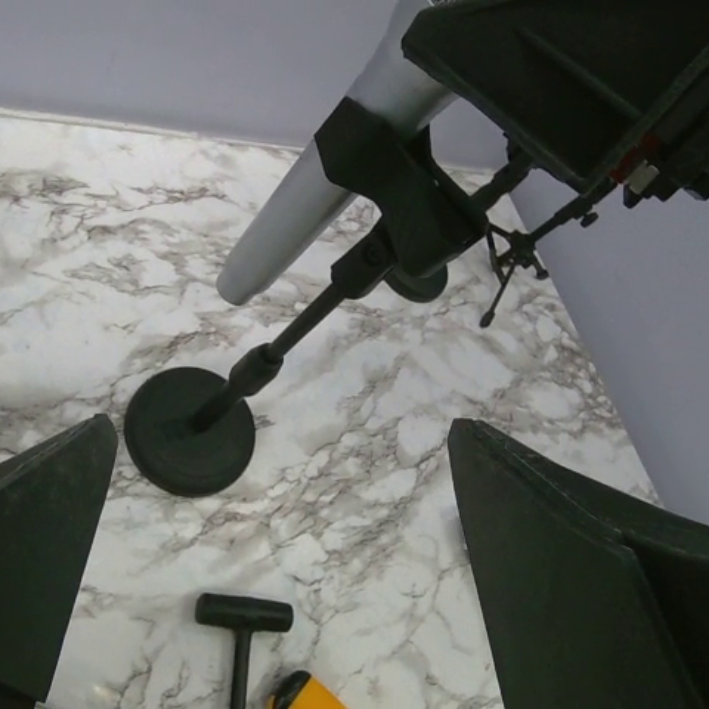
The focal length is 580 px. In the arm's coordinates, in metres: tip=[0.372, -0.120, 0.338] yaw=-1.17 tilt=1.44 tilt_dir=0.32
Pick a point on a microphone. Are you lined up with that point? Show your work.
Microphone: at (392, 87)
Spot straight below the gripper: (63, 601)
Offset right in the image ≈ 0.031 m
Offset up in the image ≈ 0.140 m
Image right, in the arm's axes = (cos(yaw), sin(yaw)) = (cos(-1.17), sin(-1.17)) = (0.390, -0.921)
Image up, in the arm's axes = (-sin(yaw), cos(yaw)) = (0.921, 0.390)
Move = offset right × image right + offset up × image up = 0.031 × (0.390, -0.921) + 0.140 × (0.921, 0.390) = (0.141, 0.026) m
Goal = tip + move = (0.372, -0.120) + (0.141, 0.026) = (0.513, -0.094) m
Length of the move = √(0.141² + 0.026²) = 0.143 m
Lined up (within 0.02 m)? 0.143 ≥ 0.02, so no
